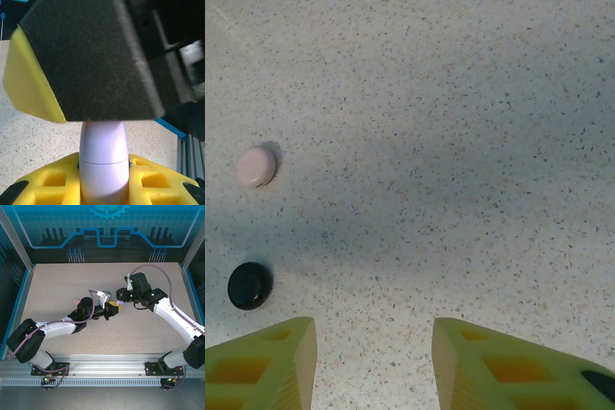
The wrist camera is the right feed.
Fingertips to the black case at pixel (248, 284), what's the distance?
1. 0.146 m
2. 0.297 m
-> 2
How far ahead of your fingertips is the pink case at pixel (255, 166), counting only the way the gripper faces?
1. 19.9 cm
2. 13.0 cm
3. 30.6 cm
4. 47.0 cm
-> 3
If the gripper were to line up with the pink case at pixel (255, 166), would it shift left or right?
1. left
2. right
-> 1
